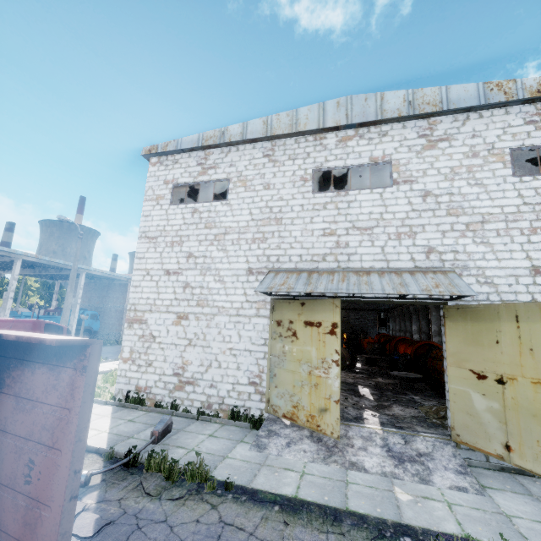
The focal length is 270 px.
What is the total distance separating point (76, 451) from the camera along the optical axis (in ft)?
9.80

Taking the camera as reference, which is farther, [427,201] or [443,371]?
[443,371]

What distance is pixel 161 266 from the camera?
11711 millimetres

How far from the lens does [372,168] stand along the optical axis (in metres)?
14.1

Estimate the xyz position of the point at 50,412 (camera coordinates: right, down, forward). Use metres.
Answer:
(-2.61, 1.68, 3.21)

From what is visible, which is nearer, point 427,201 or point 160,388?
point 427,201

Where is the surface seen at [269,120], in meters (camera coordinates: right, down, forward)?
(-0.05, -6.27, 11.30)

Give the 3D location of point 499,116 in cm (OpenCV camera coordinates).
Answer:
(773, -521, 914)

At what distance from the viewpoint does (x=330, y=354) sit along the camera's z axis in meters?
7.94

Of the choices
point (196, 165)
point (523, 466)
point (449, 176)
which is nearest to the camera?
point (523, 466)

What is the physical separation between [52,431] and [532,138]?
1376 centimetres

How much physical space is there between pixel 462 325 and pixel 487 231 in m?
3.21

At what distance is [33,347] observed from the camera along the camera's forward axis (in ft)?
11.6

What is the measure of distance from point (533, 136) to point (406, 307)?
119 ft

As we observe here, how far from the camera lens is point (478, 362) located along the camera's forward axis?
291 inches

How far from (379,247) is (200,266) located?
6.94 metres

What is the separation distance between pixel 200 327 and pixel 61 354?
7.40 meters

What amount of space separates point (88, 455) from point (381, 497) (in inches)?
273

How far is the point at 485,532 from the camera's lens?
4.79m

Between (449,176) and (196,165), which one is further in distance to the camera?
(196,165)

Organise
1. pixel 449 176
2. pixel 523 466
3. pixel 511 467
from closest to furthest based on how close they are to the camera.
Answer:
pixel 523 466 < pixel 511 467 < pixel 449 176

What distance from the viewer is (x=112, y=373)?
601 inches

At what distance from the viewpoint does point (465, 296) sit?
7.36 metres
